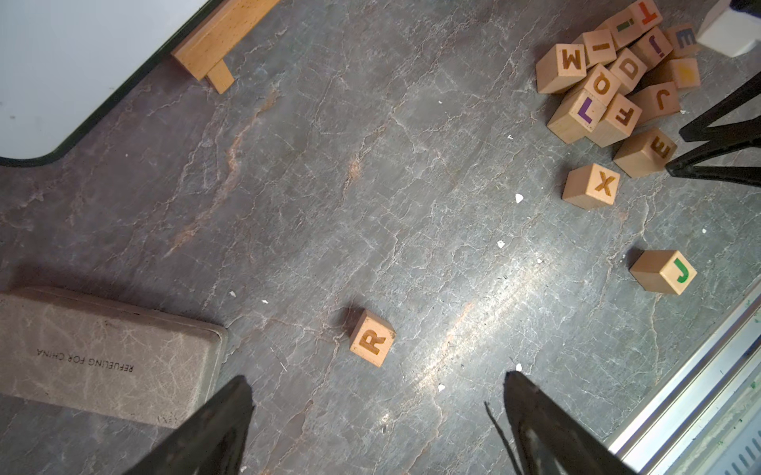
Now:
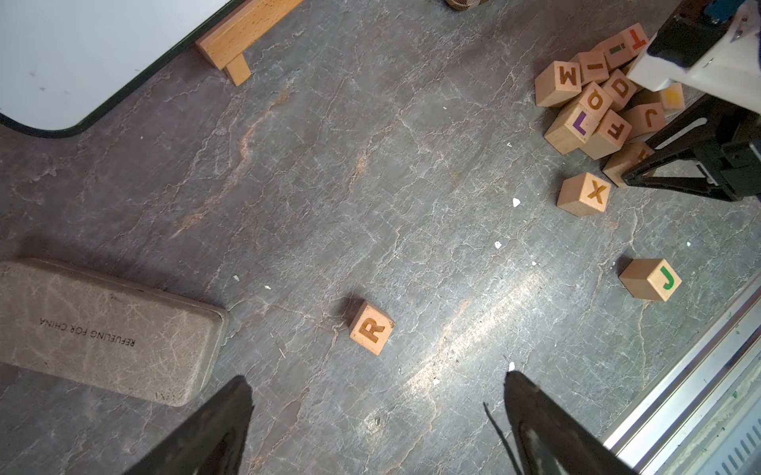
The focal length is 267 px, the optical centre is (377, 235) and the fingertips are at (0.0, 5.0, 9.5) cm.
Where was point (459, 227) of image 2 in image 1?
[460, 227]
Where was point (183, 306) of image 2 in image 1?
[179, 327]
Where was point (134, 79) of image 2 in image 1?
[109, 98]
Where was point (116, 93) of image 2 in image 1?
[92, 114]
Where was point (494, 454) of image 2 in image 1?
[503, 456]
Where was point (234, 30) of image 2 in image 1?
[209, 37]
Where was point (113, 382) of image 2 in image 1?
[114, 408]
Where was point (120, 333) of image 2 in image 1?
[118, 359]
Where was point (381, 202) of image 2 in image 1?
[377, 207]
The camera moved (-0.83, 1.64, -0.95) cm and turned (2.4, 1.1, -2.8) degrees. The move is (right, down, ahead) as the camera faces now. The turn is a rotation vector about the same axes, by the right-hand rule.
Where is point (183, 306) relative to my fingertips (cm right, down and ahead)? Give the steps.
In image 1: (179, 327)
Lens distortion: small
With the camera's turn undone = (179, 327) rotated by (-2.4, -1.1, 2.8) degrees = (163, 331)
Shift in y = 331 − 306 = 25 px
Pixels from centre = 331 − 235 = 96 px
Depth = (focal length × move down − pixels from centre × move ahead) ÷ shift = (267 × 1.64 − 96 × (-0.95)) ÷ 25 = (437.88 − (-91.2)) ÷ 25 = 529.08 ÷ 25 = 21.2 cm
Right of the camera ≈ -15.4 cm
Down from the camera ≈ 5.3 cm
Offset = (right, down, depth) − fingertips = (-15.4, 5.3, 21.2) − (0.0, 5.0, 9.5) = (-15.4, 0.3, 11.7) cm
Between the fingers? no
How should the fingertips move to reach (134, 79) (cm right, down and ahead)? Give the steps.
In image 1: (109, 98)
Lens distortion: small
With the camera's turn undone = (109, 98) rotated by (-2.4, -1.1, 2.8) degrees = (111, 96)
Shift in x = 111 − 134 = -23 px
Pixels from centre = 111 − 377 = -266 px
Depth = (focal length × move right − pixels from centre × move ahead) ÷ shift = (267 × (-0.83) − (-266) × (-0.95)) ÷ (-23) = (-221.61 − 252.7) ÷ (-23) = -474.31 ÷ (-23) = 20.6 cm
Right of the camera ≈ -18.8 cm
Down from the camera ≈ -11.3 cm
Offset = (right, down, depth) − fingertips = (-18.8, -11.3, 20.6) − (0.0, 5.0, 9.5) = (-18.8, -16.3, 11.1) cm
Between the fingers? no
